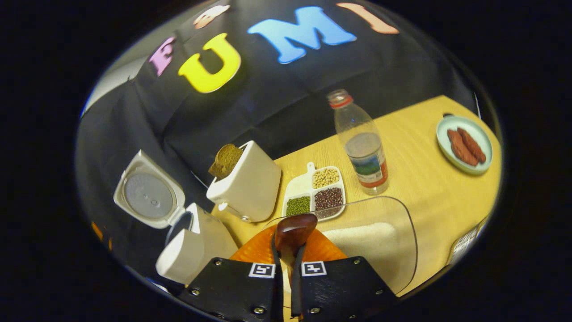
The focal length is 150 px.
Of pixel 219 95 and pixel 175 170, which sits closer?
pixel 219 95

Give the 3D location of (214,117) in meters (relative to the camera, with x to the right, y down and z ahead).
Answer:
(-0.330, -0.237, 0.565)

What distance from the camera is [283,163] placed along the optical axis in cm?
54.3

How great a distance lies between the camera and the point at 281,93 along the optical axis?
47.3cm

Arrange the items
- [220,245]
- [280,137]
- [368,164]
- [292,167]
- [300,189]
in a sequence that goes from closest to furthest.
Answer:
[368,164] < [220,245] < [300,189] < [292,167] < [280,137]

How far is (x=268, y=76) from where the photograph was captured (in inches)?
17.14

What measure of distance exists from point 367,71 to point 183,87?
80.6cm

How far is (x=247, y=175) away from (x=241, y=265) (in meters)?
0.273

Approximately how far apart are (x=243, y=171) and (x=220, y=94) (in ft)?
1.416

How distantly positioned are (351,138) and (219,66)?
1.968ft

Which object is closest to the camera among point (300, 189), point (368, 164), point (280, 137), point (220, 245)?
point (368, 164)

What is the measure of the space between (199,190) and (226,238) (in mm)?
621

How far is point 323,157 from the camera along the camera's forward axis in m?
0.441

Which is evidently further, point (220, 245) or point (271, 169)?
point (271, 169)

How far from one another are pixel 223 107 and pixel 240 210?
483mm

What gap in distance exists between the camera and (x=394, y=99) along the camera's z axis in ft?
1.261

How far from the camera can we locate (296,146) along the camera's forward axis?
24.31 inches

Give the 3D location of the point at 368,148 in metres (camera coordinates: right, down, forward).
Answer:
(0.115, -0.025, 0.181)

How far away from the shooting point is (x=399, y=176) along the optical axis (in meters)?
0.237

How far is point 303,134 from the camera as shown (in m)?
0.574

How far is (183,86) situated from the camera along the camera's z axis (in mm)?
462

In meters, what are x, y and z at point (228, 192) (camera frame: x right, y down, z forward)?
(-0.126, 0.070, 0.285)

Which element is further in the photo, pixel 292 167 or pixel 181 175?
pixel 181 175
